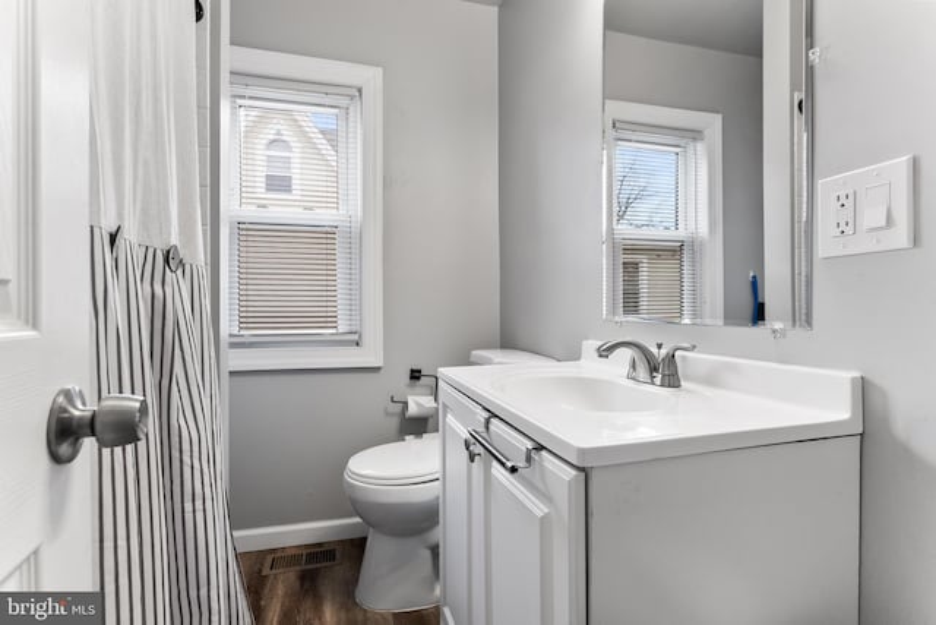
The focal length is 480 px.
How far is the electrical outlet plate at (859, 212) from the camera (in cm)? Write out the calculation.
Endpoints: (914, 156), (818, 257)
True span ≈ 22.5 cm
Span in the image = √((914 - 818)² + (257 - 156)²) = 139 px
Depth = focal length × true span / span in the image = 480 × 22.5 / 139 = 77.7 cm
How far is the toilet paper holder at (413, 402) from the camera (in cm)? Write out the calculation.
Endpoints: (413, 367), (413, 418)
True span ≈ 23.4 cm
Span in the image = 418 - 367 = 51 px
Depth = focal length × true span / span in the image = 480 × 23.4 / 51 = 220.2 cm
